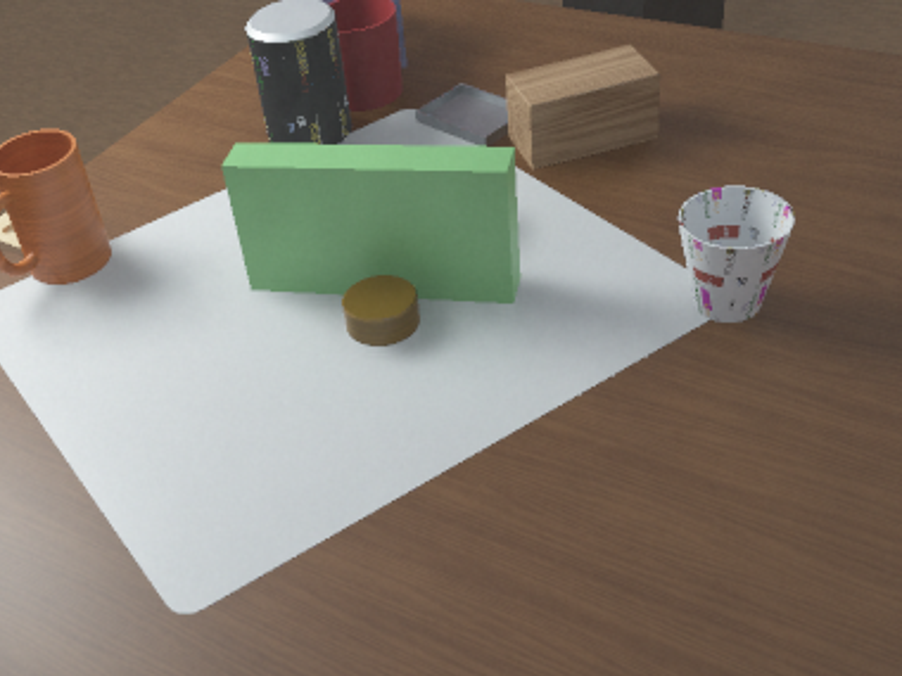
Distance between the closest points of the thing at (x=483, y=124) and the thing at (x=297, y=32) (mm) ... 56mm
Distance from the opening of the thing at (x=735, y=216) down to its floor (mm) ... 65mm
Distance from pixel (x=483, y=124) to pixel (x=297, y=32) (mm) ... 178mm
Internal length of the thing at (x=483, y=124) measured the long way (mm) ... 77mm
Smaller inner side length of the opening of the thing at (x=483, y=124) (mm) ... 55mm
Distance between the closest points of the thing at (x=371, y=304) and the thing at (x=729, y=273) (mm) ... 177mm
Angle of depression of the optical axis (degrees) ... 39 degrees
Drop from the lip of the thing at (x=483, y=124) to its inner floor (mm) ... 8mm
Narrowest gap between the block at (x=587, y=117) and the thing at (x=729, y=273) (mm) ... 180mm
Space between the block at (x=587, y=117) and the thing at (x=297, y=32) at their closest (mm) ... 137mm
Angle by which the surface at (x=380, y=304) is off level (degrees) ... 1 degree
